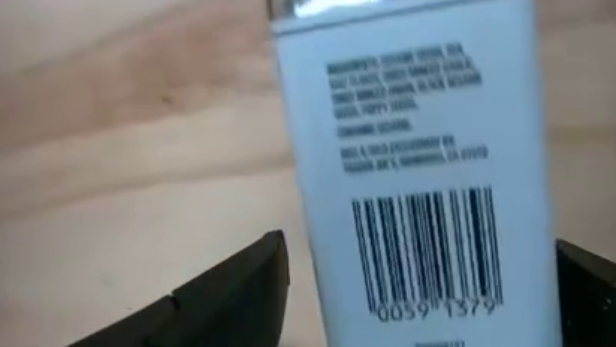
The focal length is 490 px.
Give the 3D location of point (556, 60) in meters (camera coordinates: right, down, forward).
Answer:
(0.056, -0.026, 0.104)

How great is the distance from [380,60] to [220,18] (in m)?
0.066

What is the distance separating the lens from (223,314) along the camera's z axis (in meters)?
0.073

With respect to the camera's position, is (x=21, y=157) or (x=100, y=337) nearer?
(x=100, y=337)

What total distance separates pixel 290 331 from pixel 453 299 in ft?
0.233

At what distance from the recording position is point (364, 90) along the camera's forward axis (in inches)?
2.92

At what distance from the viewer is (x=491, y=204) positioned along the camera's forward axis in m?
0.072

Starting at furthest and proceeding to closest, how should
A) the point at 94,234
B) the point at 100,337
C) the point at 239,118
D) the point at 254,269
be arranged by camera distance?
1. the point at 94,234
2. the point at 239,118
3. the point at 254,269
4. the point at 100,337

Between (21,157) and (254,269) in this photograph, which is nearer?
(254,269)

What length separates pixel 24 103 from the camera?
0.483 feet

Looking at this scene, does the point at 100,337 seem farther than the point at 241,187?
No

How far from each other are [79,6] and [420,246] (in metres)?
0.113

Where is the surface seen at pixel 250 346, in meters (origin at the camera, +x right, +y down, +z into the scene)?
(-0.009, 0.029, 0.084)

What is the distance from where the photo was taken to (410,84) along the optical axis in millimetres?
72

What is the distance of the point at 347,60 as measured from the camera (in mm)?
74

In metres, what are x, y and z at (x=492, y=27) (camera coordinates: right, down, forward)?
(0.027, -0.021, 0.067)

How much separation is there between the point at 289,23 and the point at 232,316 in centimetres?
4.6

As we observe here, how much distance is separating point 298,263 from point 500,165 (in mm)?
74

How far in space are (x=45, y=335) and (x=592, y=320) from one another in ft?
0.514

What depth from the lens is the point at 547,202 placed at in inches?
2.82

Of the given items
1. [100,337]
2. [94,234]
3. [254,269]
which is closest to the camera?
[100,337]

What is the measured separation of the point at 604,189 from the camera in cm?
10.6

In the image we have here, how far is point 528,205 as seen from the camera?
7.0 cm
